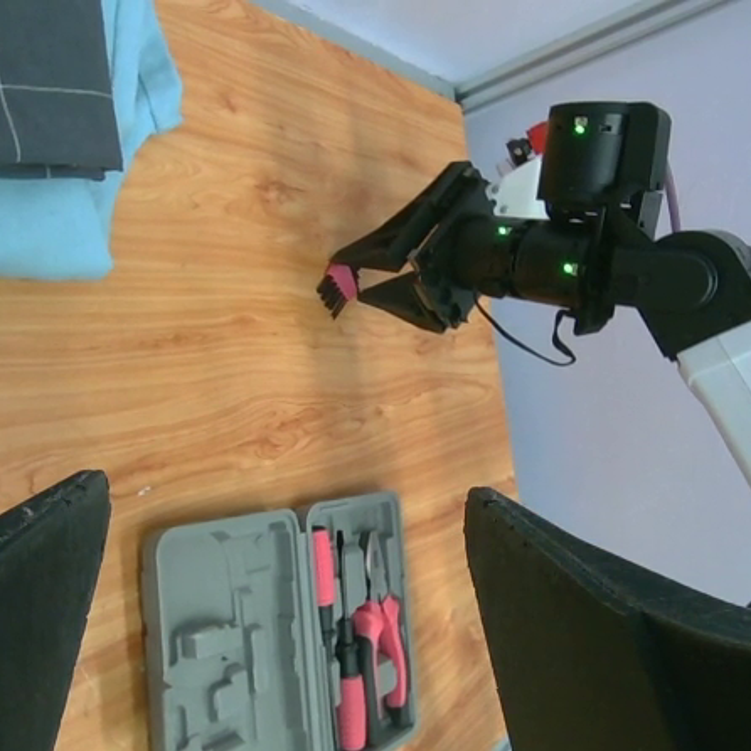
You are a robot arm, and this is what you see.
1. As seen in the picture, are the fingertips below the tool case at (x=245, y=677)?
no
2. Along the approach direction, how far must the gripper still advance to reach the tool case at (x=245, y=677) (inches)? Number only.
2.1
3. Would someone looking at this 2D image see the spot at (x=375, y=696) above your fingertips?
no
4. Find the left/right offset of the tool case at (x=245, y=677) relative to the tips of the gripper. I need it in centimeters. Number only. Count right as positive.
-2.7
